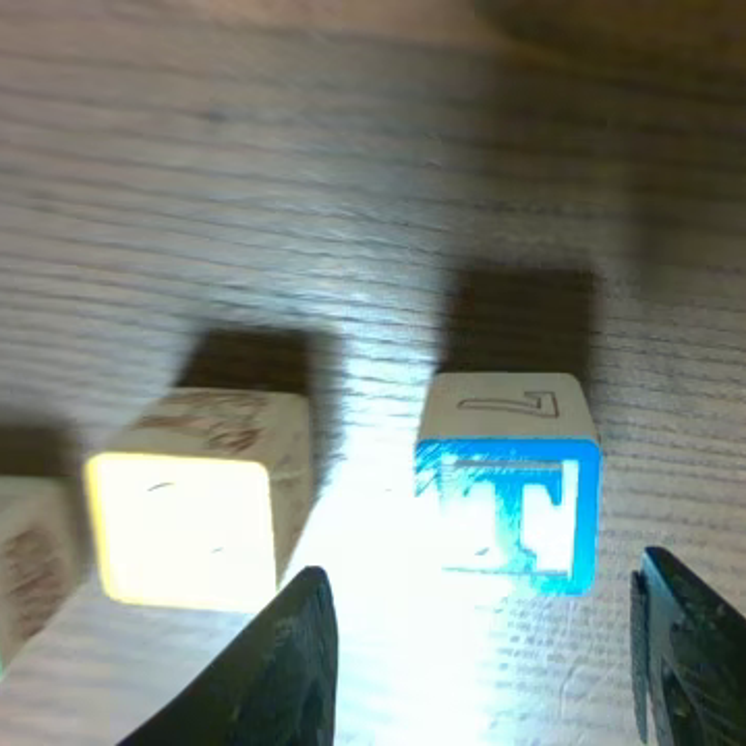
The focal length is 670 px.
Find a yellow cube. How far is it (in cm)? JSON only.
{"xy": [199, 477], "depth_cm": 11.2}
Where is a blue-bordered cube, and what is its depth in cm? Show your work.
Pixel: (508, 458)
Edges: (417, 483), (599, 483)
Apparent span = 599 − 417 = 182 px
Real span ≈ 2.9 cm
Depth = focal length × real span / apparent span = 670 × 2.9 / 182 = 10.7 cm
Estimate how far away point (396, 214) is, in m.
0.127
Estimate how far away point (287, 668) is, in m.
0.072
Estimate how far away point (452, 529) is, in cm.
11.0
